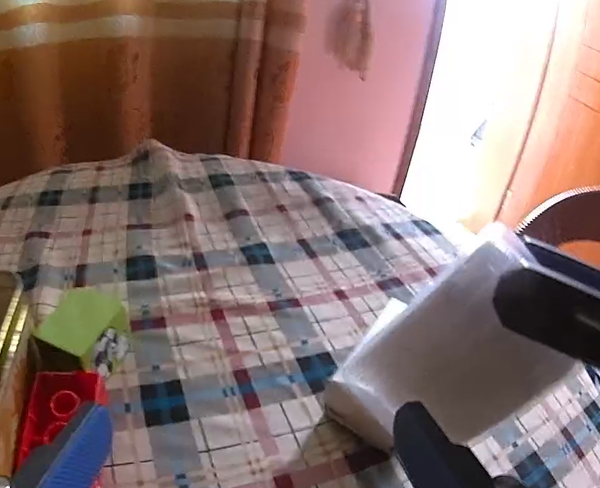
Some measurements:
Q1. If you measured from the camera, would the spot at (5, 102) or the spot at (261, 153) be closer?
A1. spot at (5, 102)

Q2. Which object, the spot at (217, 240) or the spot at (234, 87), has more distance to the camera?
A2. spot at (234, 87)

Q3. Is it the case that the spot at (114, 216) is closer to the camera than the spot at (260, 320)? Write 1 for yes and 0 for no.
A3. 0

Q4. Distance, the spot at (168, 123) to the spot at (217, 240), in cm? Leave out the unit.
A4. 44.1

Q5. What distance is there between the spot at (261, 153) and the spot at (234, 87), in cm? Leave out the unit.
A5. 13.0

